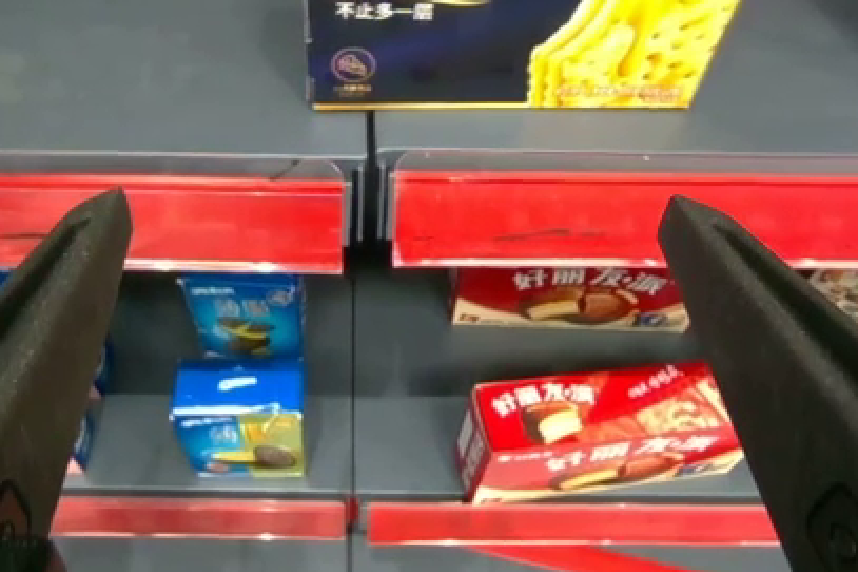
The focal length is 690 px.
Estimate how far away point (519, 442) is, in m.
0.504
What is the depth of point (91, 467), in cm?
61.0
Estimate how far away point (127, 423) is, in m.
0.635
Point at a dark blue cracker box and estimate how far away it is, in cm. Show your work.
Position in the image: (243, 302)
Opposite edges: (195, 316), (302, 316)
Apparent size = 302 − 195 = 107 px
Physical size ≈ 9.4 cm
Distance from the camera = focal length × physical size ÷ apparent size = 690 × 9.4 ÷ 107 = 60.6 cm
